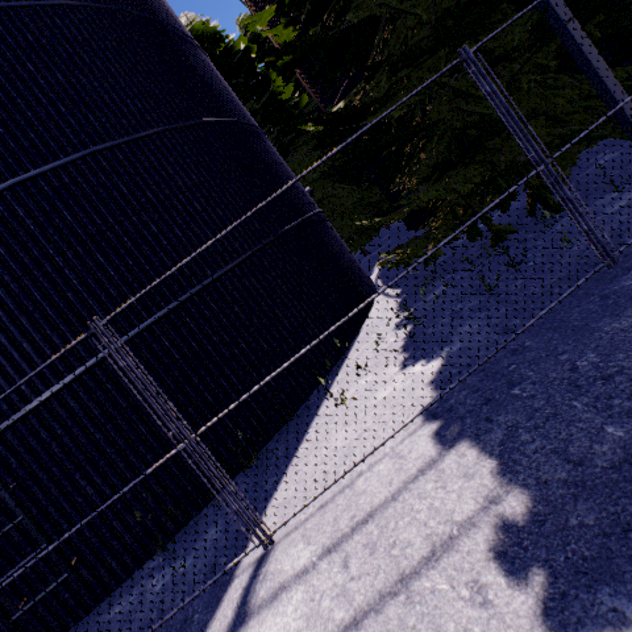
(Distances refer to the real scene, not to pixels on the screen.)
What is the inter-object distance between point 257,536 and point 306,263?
611 cm

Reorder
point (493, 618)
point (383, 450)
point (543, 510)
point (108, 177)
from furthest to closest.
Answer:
point (108, 177) → point (383, 450) → point (543, 510) → point (493, 618)

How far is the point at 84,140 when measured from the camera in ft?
23.0

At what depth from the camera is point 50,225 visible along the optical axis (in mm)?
6464

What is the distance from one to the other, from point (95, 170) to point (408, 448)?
6.71 metres

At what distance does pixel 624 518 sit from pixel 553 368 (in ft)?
5.35

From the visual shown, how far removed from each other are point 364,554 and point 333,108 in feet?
35.7

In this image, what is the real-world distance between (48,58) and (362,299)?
334 inches

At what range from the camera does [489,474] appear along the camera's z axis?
12.7 ft

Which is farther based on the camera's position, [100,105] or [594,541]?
[100,105]

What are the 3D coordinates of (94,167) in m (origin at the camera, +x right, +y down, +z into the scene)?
(-3.95, -2.64, 7.01)

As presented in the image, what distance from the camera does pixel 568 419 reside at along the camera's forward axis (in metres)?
3.84

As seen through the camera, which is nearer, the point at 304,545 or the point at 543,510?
the point at 543,510

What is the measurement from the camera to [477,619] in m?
3.10

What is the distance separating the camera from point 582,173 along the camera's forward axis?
952 centimetres

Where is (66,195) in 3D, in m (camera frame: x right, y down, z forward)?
(-4.23, -2.05, 6.68)

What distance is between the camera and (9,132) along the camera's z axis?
641cm

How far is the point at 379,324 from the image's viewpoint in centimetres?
952

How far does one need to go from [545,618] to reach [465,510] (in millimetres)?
920

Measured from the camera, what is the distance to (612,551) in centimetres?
297

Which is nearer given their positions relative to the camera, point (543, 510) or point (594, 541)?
point (594, 541)

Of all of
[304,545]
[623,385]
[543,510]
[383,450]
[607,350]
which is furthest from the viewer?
[383,450]

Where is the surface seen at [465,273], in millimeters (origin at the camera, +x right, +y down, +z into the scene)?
(2993, -910, 8755)
